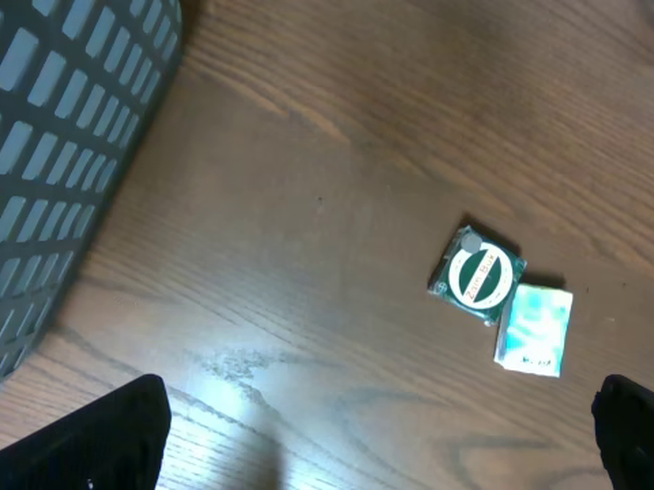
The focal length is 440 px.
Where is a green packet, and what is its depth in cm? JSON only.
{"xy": [476, 276], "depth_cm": 37.7}
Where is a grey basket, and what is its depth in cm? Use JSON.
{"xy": [57, 67], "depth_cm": 21.3}
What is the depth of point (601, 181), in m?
0.417
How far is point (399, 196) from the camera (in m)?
0.395
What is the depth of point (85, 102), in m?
0.249
